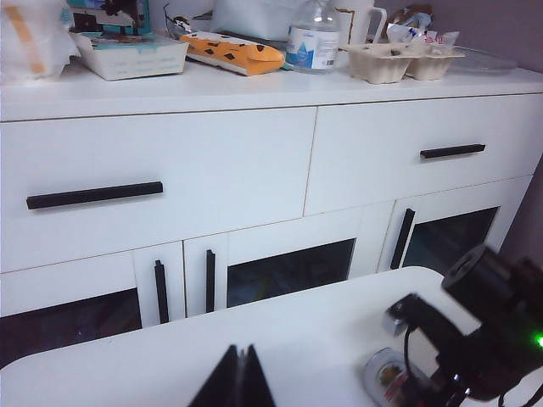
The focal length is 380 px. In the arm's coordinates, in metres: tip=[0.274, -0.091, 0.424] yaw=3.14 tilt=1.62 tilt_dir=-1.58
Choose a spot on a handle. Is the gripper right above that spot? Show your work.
Handle: at (137, 190)
Spot straight below the gripper: below the picture
Offset right in the picture ~ -0.165 m
Offset up in the picture ~ 0.377 m
Picture right, in the arm's axes = (cos(yaw), sin(yaw)) = (cos(3.14), sin(3.14)) = (-1.000, 0.002)
Picture up, in the arm's axes = (-sin(yaw), cos(yaw)) = (-0.002, -1.000)
Move = offset right * picture right + offset up * picture up = -0.165 * (-1.000, 0.002) + 0.377 * (-0.002, -1.000) = (0.164, -0.377) m
New position = tip + move = (0.274, -0.091) + (0.164, -0.377) = (0.438, -0.468) m
Distance to move = sqrt(0.164**2 + (-0.377)**2) = 0.411 m
Lined up (within 0.02 m)? 0.411 >= 0.02, so no
